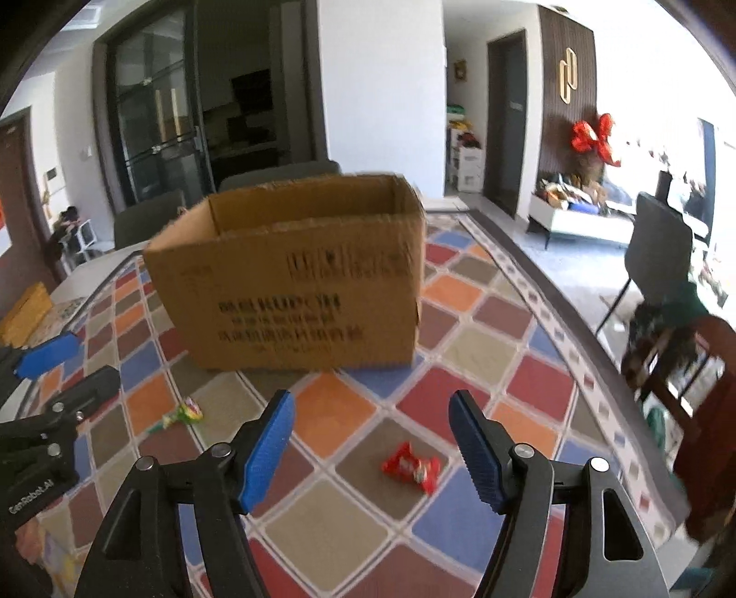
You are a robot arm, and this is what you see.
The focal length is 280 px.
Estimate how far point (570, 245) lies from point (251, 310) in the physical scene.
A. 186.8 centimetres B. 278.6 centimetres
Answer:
B. 278.6 centimetres
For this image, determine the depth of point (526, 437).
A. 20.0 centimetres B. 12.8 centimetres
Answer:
A. 20.0 centimetres
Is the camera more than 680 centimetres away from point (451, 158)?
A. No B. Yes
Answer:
A. No
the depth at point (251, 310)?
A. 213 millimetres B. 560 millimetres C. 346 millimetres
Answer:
A. 213 millimetres
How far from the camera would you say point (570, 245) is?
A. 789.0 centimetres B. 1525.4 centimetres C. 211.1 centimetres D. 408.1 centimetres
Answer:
C. 211.1 centimetres
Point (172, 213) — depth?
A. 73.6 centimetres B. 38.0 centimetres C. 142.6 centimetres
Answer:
A. 73.6 centimetres
